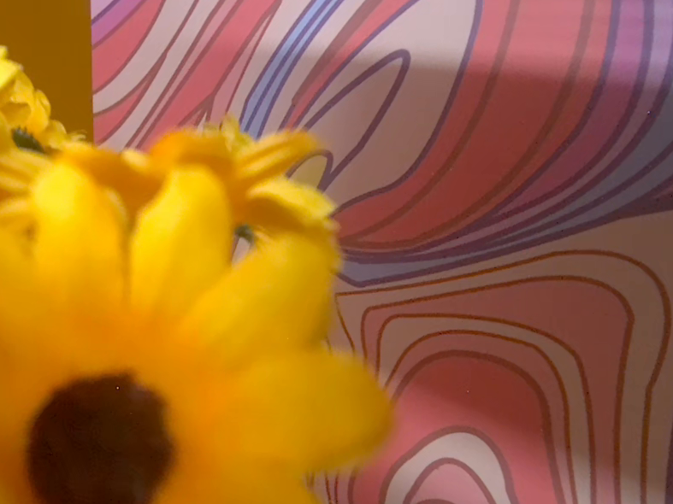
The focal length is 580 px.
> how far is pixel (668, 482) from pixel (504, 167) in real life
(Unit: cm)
18.1 centimeters
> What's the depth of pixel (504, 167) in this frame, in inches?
14.7 inches
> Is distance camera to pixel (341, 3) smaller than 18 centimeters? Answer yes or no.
no
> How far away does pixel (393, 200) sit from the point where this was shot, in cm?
40.5 centimeters
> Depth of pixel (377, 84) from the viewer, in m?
0.399 meters
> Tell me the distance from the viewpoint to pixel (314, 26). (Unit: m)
0.411 meters
